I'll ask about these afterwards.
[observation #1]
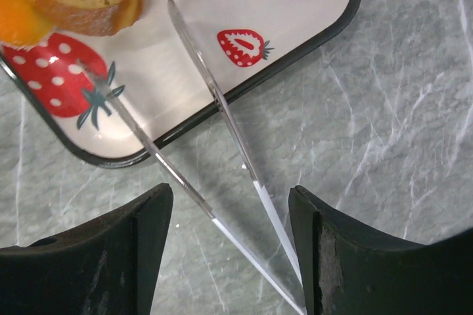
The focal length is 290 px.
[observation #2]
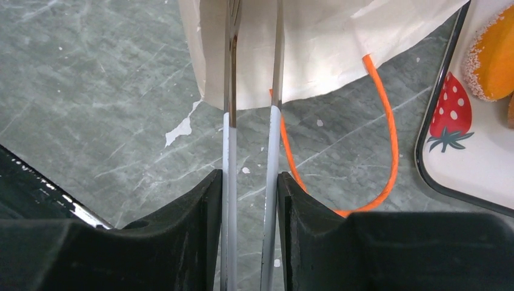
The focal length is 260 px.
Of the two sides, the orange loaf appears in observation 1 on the left.
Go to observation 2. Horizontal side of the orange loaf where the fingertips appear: left
